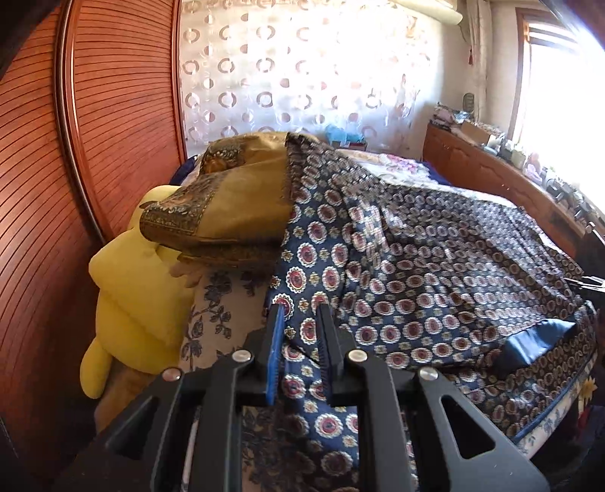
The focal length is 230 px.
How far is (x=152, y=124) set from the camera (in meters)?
0.668

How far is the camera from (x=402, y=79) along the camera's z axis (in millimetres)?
1497

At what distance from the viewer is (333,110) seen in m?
1.734

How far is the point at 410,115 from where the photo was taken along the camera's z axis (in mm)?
1740

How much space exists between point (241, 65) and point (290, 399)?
2074 millimetres

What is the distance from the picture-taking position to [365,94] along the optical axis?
5.356ft

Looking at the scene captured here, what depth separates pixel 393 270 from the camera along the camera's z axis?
0.207 metres

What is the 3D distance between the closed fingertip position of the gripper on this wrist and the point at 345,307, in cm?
4.6

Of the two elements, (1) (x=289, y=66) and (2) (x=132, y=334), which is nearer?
(2) (x=132, y=334)

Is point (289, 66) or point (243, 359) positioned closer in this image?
point (243, 359)

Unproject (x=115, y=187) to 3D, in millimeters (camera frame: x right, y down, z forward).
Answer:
(-547, -189, 505)

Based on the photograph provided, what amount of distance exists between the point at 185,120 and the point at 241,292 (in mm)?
2073

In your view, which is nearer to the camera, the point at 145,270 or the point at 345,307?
the point at 345,307

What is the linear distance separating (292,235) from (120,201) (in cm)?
68.2

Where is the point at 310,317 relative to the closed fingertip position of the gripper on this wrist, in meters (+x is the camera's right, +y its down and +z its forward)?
(0.007, 0.008, 0.015)

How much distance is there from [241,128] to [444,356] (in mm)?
2067

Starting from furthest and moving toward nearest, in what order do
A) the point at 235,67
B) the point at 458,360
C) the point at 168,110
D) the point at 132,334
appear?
the point at 235,67, the point at 168,110, the point at 132,334, the point at 458,360

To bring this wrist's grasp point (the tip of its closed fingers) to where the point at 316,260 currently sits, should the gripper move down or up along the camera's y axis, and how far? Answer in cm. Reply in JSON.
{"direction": "up", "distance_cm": 2.8}

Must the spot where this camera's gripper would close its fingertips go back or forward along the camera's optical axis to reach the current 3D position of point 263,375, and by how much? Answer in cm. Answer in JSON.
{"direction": "back", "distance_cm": 6.1}

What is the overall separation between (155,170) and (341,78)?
165.5 cm

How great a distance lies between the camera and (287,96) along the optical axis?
1.616 metres

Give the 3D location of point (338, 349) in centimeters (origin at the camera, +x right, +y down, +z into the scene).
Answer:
(1.5, 3.7, 8.2)

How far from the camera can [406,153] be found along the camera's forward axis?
6.576 feet

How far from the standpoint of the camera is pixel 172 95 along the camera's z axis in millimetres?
775

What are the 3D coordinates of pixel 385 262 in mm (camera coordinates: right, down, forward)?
(81, 11, 210)

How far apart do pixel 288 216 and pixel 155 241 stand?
0.121 metres

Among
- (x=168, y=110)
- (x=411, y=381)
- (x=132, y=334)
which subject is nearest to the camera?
(x=411, y=381)
